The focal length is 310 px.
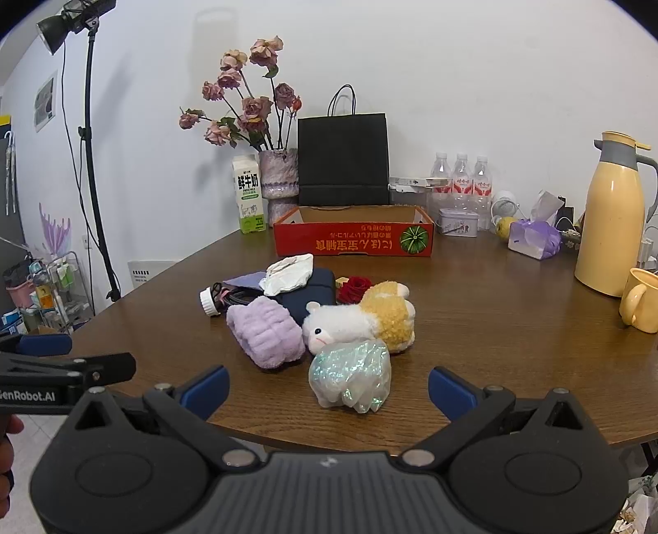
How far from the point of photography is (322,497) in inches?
1.75

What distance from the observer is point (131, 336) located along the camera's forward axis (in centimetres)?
37.0

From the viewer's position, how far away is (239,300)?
0.412 metres

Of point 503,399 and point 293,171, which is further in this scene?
point 293,171

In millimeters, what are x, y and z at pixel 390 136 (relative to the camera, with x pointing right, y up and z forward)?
(179, 473, 804)

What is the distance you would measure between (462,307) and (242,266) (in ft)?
1.369

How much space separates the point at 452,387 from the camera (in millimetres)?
107

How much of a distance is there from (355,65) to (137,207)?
1.067 meters

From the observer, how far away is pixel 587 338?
30.3 cm

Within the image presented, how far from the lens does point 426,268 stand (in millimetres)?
549

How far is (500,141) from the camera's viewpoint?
717mm

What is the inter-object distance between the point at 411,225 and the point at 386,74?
539 mm

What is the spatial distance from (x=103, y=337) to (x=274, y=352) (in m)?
0.302

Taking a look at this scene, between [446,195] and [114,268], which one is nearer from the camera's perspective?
[446,195]

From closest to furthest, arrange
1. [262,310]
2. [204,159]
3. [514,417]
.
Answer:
[514,417], [262,310], [204,159]

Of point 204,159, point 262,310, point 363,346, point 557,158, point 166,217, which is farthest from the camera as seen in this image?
point 166,217

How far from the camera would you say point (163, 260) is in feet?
3.971

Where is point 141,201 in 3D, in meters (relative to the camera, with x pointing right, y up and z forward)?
(-0.827, 0.419, 1.111)

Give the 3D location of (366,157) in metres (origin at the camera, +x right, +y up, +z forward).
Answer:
(0.096, 0.369, 0.746)

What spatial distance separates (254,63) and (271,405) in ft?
2.342

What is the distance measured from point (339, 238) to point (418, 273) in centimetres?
17.7

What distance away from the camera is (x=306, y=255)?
0.479 meters

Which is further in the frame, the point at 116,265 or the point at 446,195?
the point at 116,265
